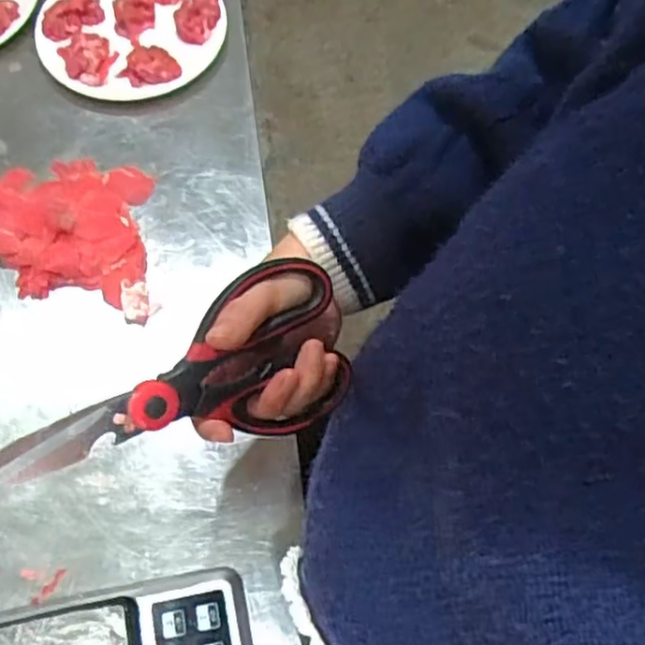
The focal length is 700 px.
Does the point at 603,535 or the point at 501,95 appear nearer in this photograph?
the point at 603,535

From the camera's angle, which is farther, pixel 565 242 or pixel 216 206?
pixel 216 206

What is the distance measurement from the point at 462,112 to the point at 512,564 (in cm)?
25.7

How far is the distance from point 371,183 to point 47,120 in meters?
0.371

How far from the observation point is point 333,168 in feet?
5.260

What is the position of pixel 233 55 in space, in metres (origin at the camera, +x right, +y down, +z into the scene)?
(-0.085, -0.256, 0.658)

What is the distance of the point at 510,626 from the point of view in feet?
0.634

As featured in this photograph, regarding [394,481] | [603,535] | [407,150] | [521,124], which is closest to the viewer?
[603,535]

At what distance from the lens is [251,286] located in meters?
0.356

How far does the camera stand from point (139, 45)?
2.144 feet

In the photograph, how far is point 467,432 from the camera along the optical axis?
217mm

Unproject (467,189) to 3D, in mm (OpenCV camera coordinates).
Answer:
(74, -68, 364)

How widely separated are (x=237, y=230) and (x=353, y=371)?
0.241 metres

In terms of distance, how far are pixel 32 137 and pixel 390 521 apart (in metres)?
0.501

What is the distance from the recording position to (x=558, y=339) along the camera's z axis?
0.194 m

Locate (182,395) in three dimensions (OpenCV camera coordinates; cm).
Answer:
(-7.0, 3.6, 34.4)

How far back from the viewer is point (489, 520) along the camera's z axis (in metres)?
0.206

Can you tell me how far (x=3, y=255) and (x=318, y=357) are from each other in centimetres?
31.7

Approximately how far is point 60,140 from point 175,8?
178 mm

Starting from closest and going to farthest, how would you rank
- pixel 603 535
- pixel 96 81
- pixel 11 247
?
pixel 603 535 < pixel 11 247 < pixel 96 81

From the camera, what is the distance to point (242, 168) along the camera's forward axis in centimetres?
60.6

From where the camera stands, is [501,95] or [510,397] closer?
[510,397]

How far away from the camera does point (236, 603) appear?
0.446m
